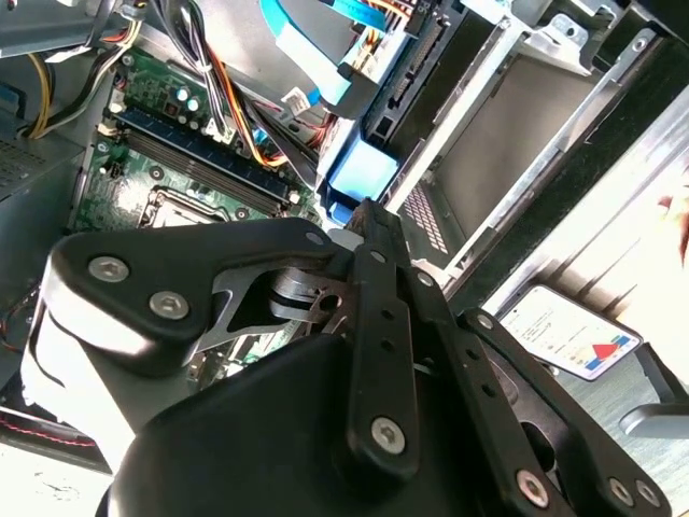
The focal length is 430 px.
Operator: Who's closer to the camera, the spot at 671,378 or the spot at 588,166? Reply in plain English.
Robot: Of the two, the spot at 671,378 and the spot at 588,166, the one nearest the camera is the spot at 588,166.
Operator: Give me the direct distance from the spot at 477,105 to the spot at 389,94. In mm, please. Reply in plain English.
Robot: Taking depth into account, the spot at 477,105 and the spot at 389,94 are 167 mm apart.
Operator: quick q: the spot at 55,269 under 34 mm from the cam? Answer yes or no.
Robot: no
